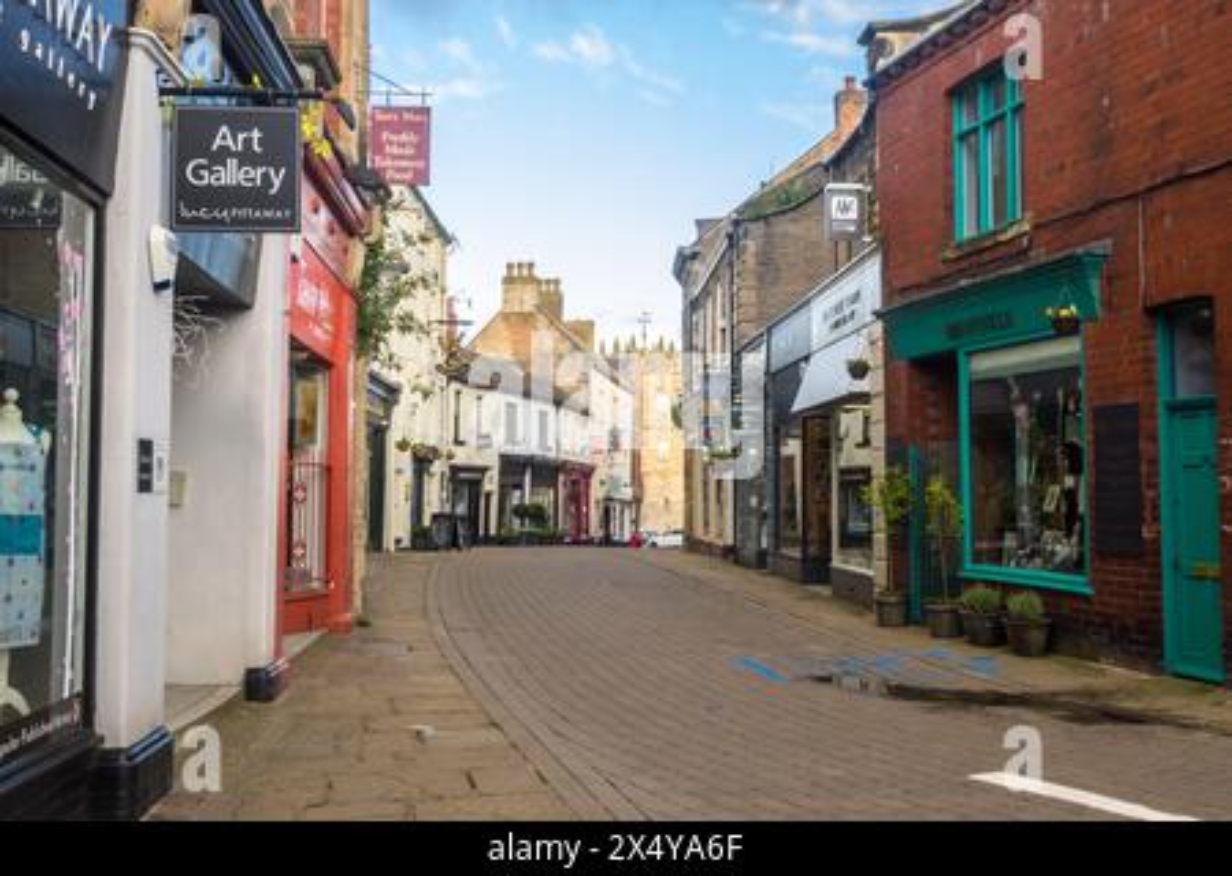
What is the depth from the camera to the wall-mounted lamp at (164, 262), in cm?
660.5
